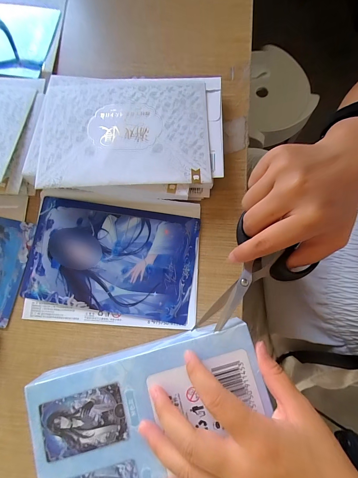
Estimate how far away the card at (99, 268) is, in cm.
25.2
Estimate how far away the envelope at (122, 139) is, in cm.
25.7
